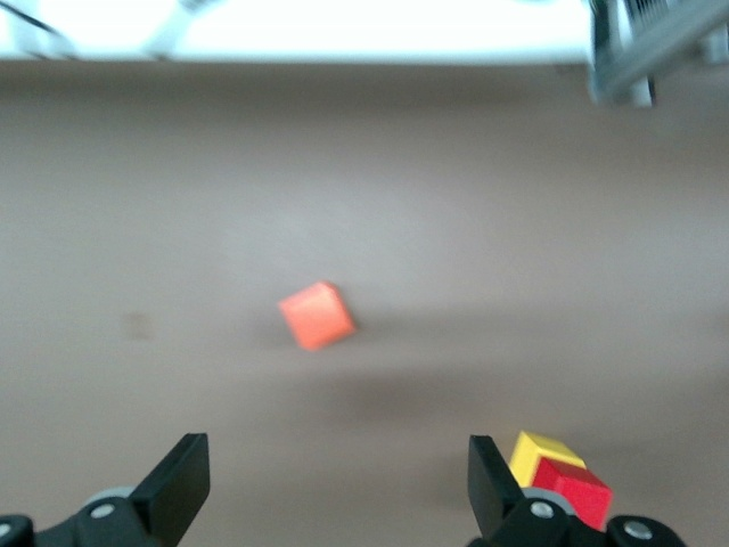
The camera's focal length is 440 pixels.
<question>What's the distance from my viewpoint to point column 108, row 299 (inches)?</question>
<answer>18.3 inches or so.</answer>
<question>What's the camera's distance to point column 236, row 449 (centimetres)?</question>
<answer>Somewhere near 47.1 centimetres.</answer>
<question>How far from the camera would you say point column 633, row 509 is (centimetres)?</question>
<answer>48.4 centimetres, roughly.</answer>
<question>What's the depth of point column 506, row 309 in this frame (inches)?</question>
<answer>The depth is 18.7 inches.</answer>
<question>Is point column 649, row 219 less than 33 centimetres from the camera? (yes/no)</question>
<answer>No.</answer>
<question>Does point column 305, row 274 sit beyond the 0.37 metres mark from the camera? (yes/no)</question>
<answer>Yes.</answer>
